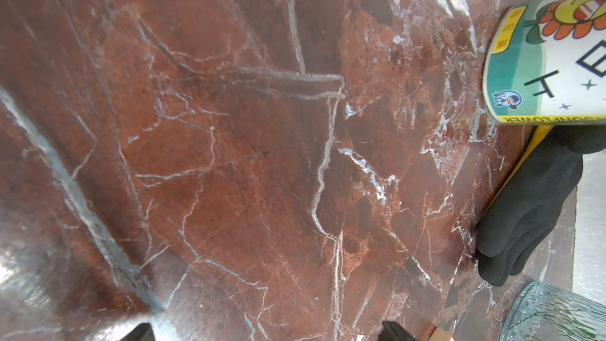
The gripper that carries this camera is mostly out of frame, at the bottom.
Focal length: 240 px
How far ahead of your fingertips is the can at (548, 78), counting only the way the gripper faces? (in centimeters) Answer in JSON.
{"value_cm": 10.5}

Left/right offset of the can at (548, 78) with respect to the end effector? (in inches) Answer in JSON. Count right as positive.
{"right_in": 7.0}

